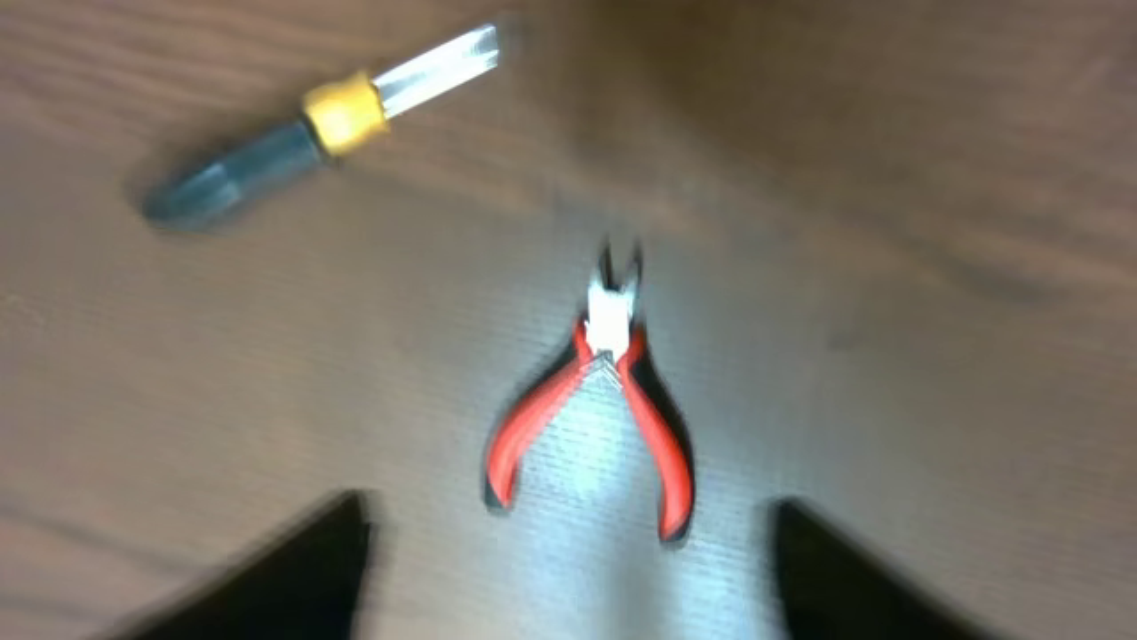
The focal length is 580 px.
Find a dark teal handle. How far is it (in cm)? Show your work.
Location: (196, 201)
Edge pixels: (221, 159), (242, 202)
Size in pixels = sqrt((242 - 221)^2 + (202 - 159)^2) = 48 px
Actual size: about 1.6 cm
Distance = focal length * actual size / size in pixels = 580 * 1.6 / 48 = 19.3 cm
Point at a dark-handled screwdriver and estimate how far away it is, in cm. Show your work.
Location: (352, 105)
Edge pixels: (148, 217), (496, 32)
Size in pixels = sqrt((496 - 148)^2 + (217 - 32)^2) = 394 px
Actual size: about 13.7 cm
Distance = focal length * actual size / size in pixels = 580 * 13.7 / 394 = 20.2 cm
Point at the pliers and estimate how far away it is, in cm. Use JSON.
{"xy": [606, 349], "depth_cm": 19.8}
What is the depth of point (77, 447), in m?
0.25
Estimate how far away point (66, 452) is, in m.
0.26
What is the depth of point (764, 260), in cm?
18.9
